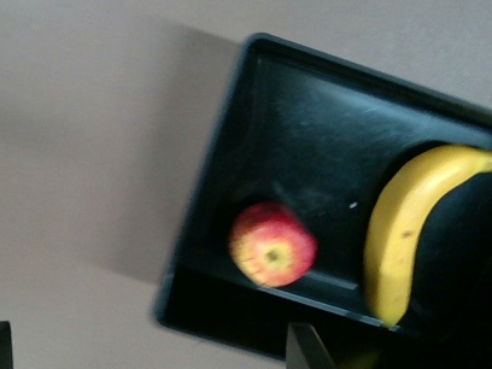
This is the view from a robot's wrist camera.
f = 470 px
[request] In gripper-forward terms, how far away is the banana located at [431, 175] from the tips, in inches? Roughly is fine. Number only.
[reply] 10
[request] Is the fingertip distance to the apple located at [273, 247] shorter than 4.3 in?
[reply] no
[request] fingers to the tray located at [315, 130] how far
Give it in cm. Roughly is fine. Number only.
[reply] 32
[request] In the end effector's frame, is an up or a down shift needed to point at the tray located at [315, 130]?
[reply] up
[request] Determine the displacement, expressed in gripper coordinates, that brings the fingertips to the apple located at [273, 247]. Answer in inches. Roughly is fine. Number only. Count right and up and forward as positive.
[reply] 4, -1, 9
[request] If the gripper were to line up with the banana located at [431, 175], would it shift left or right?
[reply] right
